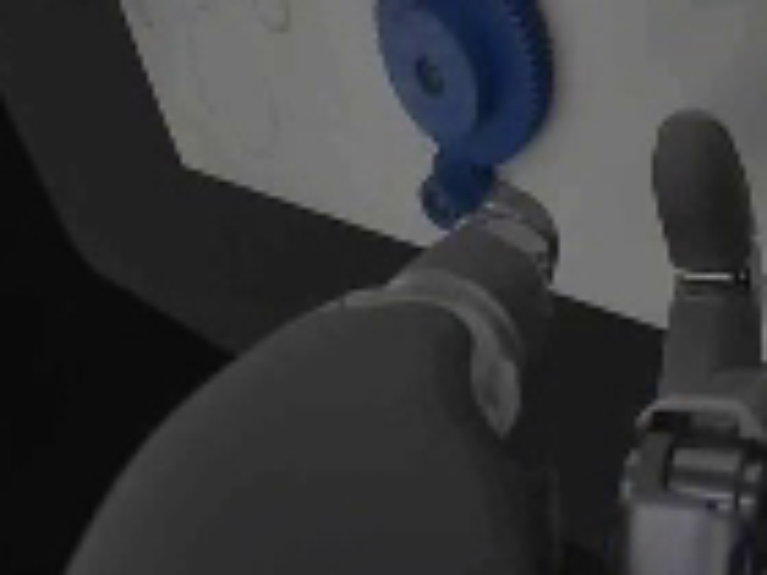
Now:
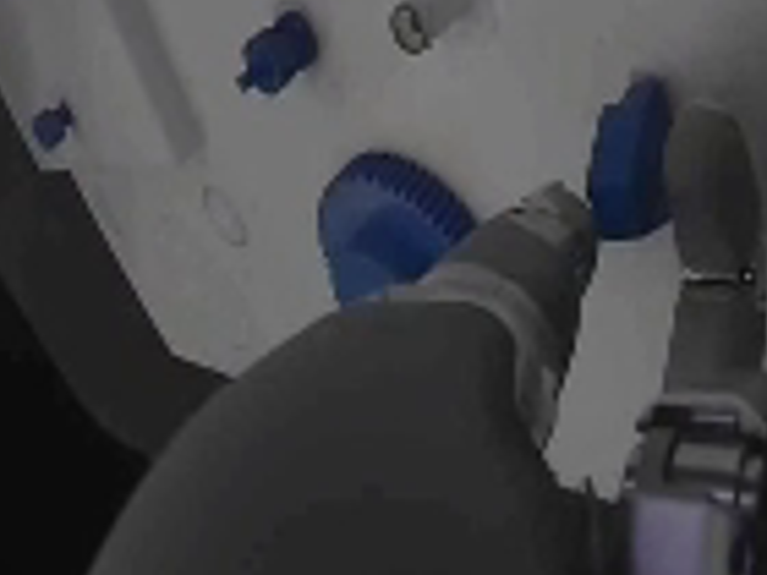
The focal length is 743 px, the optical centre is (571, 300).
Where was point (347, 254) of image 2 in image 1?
[407, 17]
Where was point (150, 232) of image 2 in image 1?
[183, 21]
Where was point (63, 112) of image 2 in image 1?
out of view
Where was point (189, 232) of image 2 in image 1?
[225, 19]
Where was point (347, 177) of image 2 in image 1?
out of view
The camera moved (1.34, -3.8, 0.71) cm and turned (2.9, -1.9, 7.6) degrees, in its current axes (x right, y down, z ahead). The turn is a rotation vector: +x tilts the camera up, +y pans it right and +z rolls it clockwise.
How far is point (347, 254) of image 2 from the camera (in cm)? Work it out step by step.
Match in image 1: (407, 17)
Lens distortion: too large to triangulate
Depth by eye ≈ 19.5 cm
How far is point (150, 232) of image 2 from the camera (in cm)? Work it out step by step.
Match in image 1: (183, 21)
Lens distortion: too large to triangulate
Depth by eye ≈ 30.5 cm
